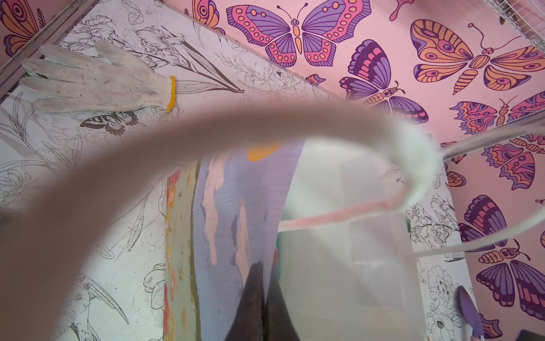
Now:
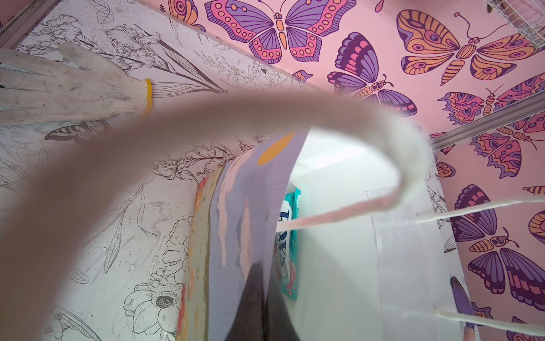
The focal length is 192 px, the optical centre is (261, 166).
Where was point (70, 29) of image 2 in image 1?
[105, 28]
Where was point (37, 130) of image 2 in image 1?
[74, 117]
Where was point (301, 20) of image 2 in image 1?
[317, 26]
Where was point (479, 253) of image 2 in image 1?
[489, 265]
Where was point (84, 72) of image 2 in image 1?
[116, 67]
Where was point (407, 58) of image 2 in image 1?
[420, 66]
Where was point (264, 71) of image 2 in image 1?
[279, 73]
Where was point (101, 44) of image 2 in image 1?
[132, 43]
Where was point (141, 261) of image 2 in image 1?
[160, 243]
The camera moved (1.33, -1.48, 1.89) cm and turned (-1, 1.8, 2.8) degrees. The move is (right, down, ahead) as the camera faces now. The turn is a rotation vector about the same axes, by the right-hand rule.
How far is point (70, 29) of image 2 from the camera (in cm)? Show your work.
Match in image 1: (105, 28)
Lens distortion: small, but non-square pixels can throw off triangulation
Depth by eye ≈ 35.4 cm
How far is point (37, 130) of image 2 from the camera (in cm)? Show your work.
Match in image 1: (74, 117)
Lens distortion: small
With the camera's turn undone = (74, 117) rotated by (1, -1.8, -2.8) degrees = (59, 121)
Disparity in x = 59 - 37 = 22 px
Pixels from centre = 59 - 261 = -202 px
Depth = (focal length × move right - pixels from centre × move ahead) / disparity = (192 × 1.33 - (-202) × 1.89) / 22 = (255.36 - (-381.78)) / 22 = 637.14 / 22 = 29.0 cm
